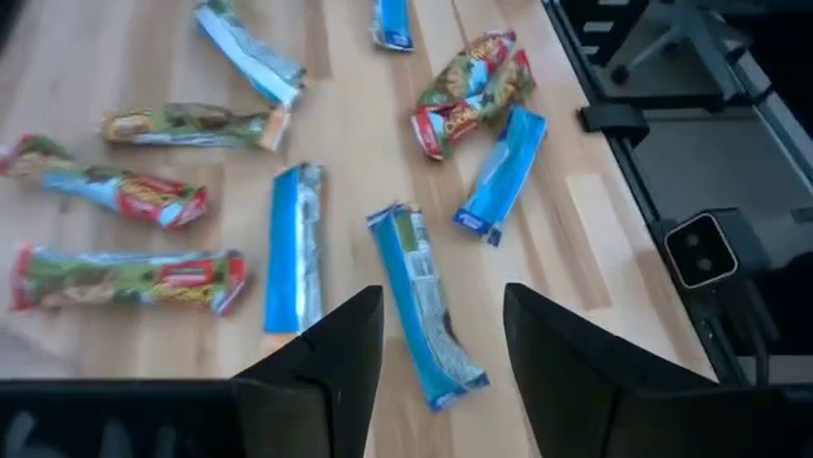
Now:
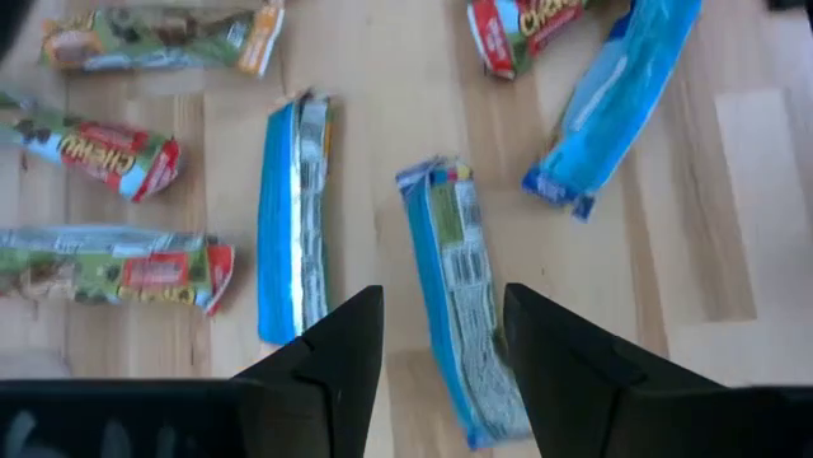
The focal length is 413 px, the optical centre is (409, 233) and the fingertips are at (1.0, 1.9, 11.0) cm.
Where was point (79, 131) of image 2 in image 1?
[132, 178]
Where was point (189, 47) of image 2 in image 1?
[223, 131]
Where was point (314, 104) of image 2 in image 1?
[311, 168]
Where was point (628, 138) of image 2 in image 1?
[515, 190]
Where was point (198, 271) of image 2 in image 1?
[219, 275]
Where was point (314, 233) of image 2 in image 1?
[313, 247]
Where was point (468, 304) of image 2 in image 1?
[425, 290]
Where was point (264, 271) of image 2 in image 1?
[275, 274]
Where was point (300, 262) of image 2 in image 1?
[303, 266]
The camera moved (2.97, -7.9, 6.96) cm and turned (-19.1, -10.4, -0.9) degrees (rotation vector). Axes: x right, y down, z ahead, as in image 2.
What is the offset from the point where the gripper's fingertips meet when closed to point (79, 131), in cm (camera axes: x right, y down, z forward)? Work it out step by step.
In image 1: (132, 178)
Lens distortion: small
With the camera's turn undone = (132, 178) rotated by (19.1, 10.4, 0.9) degrees = (210, 35)
Shift in x = 210 - 79 = 131 px
Pixels from centre = 210 - 409 = -199 px
Depth = (focal length * move right - pixels from centre * move ahead) / shift = (413 * 2.97 - (-199) * 6.96) / 131 = (1226.61 - (-1385.04)) / 131 = 2611.65 / 131 = 19.9 cm
Right of the camera: about -16.1 cm
Down from the camera: about -5.0 cm
Offset = (right, down, depth) - fingertips = (-16.1, -5.0, 19.9) - (1.0, 1.9, 11.0) = (-17.1, -6.9, 8.9) cm
If I closed now, would that point be between the fingertips? no
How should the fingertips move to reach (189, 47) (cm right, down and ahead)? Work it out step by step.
In image 1: (223, 131)
Lens distortion: small
With the camera's turn undone = (223, 131) rotated by (19.1, 10.4, 0.9) degrees = (290, -24)
Shift in x = 290 - 189 = 101 px
Pixels from centre = 290 - 409 = -119 px
Depth = (focal length * move right - pixels from centre * move ahead) / shift = (413 * 2.97 - (-119) * 6.96) / 101 = (1226.61 - (-828.24)) / 101 = 2054.85 / 101 = 20.3 cm
Right of the camera: about -10.9 cm
Down from the camera: about -9.3 cm
Offset = (right, down, depth) - fingertips = (-10.9, -9.3, 20.3) - (1.0, 1.9, 11.0) = (-11.9, -11.2, 9.3) cm
If I closed now, would that point be between the fingertips? no
